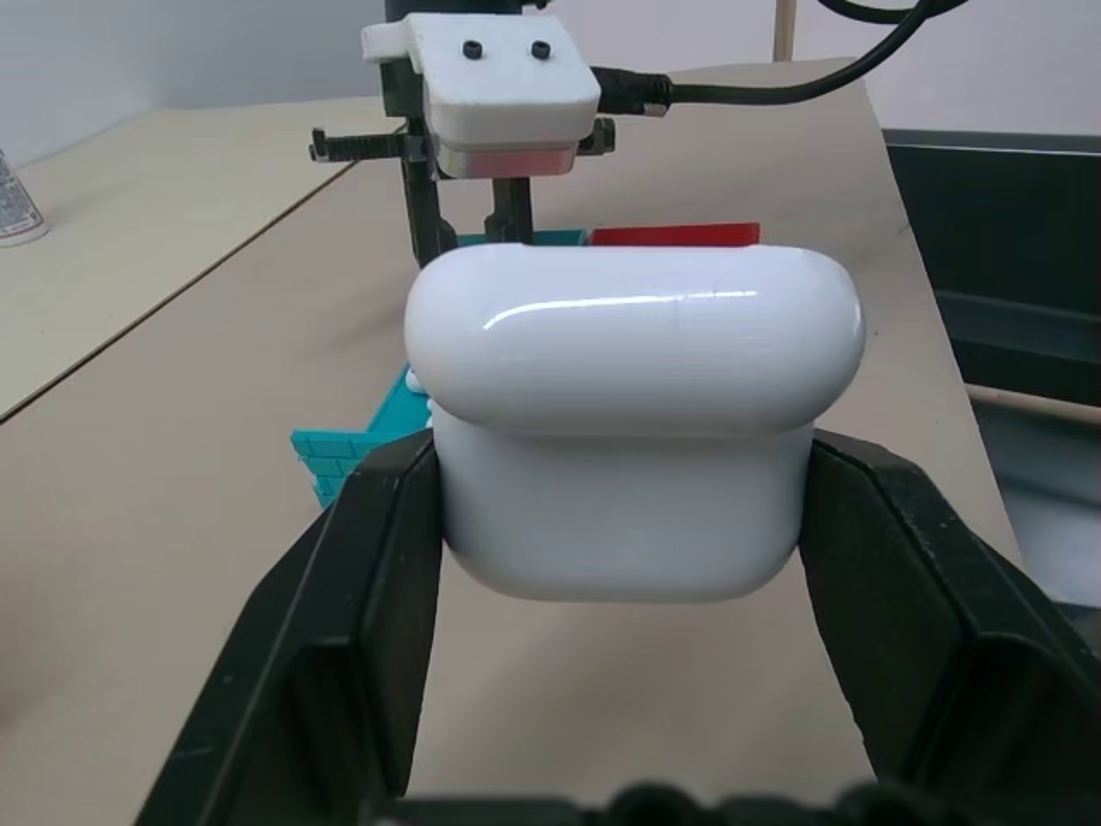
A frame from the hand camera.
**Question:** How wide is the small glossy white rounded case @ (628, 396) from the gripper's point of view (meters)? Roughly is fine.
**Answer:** 0.04 meters

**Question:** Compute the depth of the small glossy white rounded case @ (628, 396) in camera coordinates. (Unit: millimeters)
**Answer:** 70 millimeters

